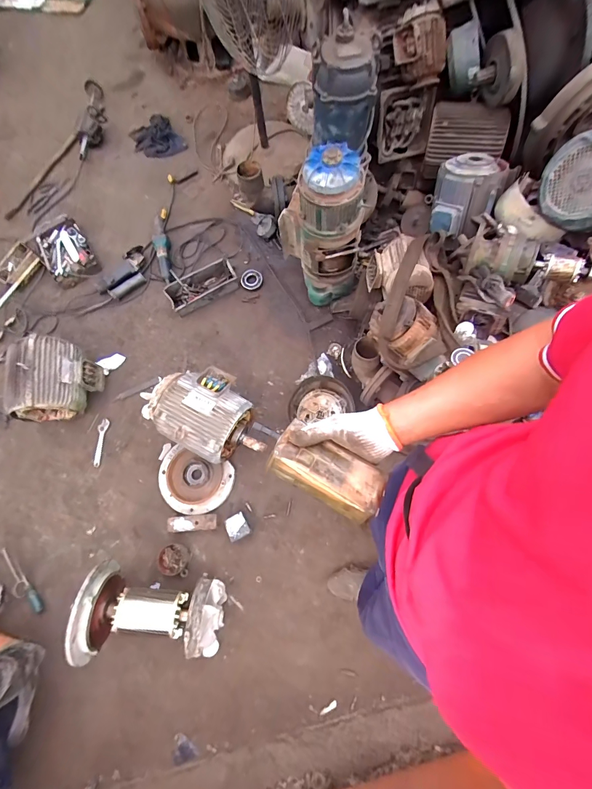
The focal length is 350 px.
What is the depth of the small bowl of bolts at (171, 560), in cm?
130.7
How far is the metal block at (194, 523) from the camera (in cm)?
133.1
